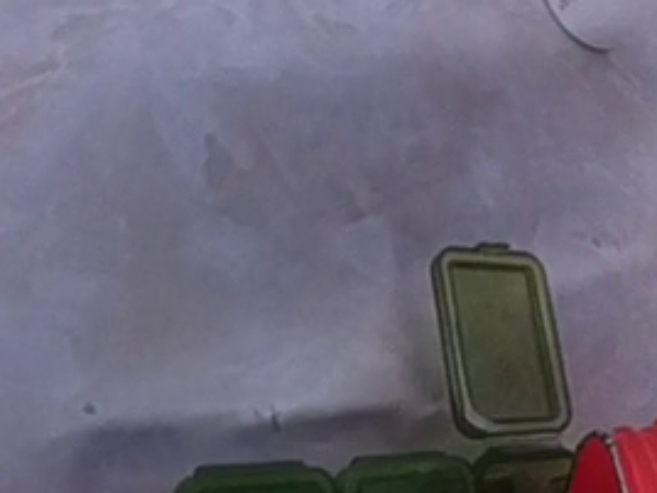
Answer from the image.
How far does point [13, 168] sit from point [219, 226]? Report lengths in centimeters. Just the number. 4.5
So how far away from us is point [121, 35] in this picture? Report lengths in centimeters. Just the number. 19.2
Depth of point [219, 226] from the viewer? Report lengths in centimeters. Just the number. 18.3
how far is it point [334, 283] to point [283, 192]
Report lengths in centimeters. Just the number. 2.3
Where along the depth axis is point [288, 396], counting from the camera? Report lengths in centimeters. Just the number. 17.3
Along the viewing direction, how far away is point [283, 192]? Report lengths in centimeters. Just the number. 19.3
